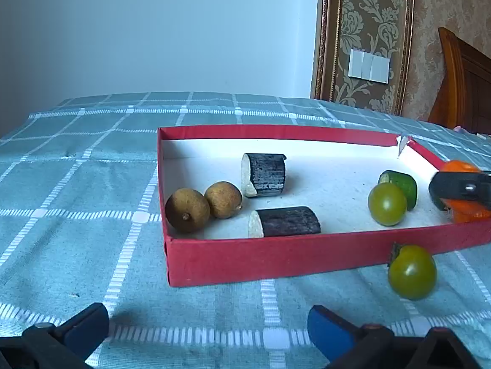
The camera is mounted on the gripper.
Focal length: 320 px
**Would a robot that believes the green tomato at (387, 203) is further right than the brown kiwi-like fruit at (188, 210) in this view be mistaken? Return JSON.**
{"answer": "no"}

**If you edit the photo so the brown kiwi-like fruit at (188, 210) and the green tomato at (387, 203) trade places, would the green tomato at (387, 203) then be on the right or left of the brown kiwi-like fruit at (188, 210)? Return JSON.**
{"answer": "left"}

